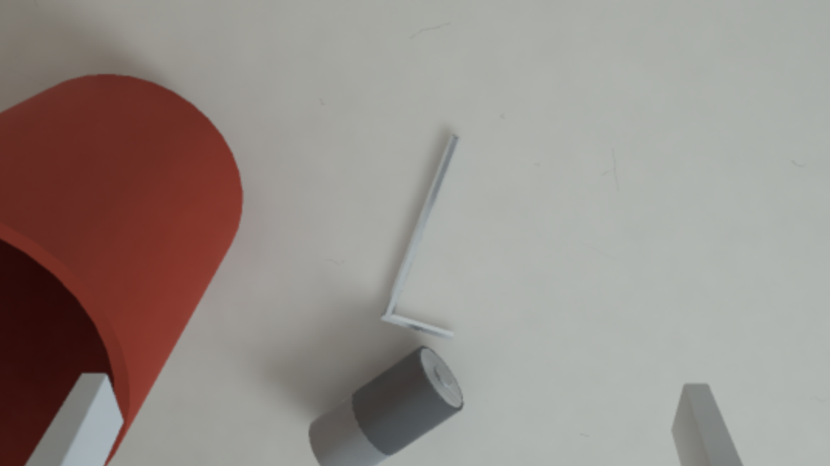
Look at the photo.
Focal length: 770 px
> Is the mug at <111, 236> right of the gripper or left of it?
left
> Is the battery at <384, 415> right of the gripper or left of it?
left
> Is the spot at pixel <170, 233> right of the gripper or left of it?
left
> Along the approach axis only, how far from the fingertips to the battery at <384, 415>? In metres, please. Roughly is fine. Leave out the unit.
0.07
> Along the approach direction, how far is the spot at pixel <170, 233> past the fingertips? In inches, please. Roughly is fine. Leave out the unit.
2
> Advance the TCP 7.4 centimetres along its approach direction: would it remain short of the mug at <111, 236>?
No
